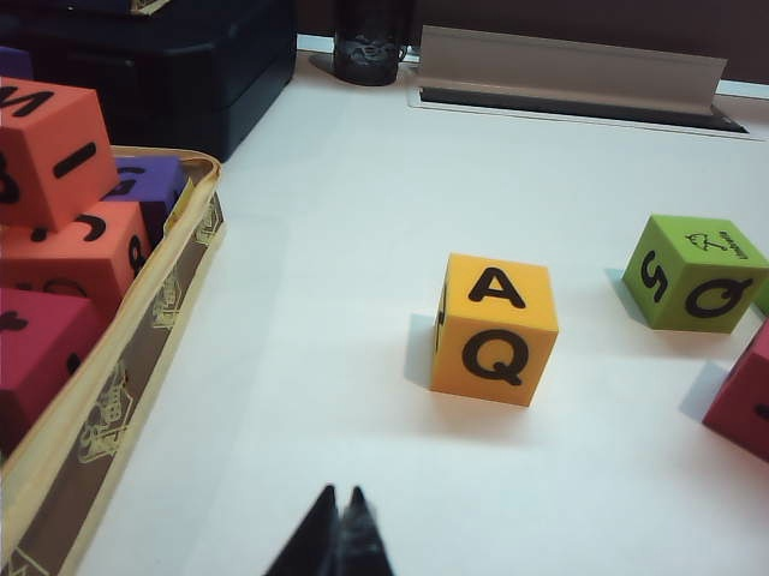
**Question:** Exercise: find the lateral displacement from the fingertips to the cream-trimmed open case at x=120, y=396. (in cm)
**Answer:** left 10.3

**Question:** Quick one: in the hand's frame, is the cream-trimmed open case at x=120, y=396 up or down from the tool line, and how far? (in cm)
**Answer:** down 6.7

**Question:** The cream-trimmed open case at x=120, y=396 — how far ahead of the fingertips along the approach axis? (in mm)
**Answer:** 109

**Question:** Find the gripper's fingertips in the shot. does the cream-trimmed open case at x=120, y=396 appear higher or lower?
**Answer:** higher

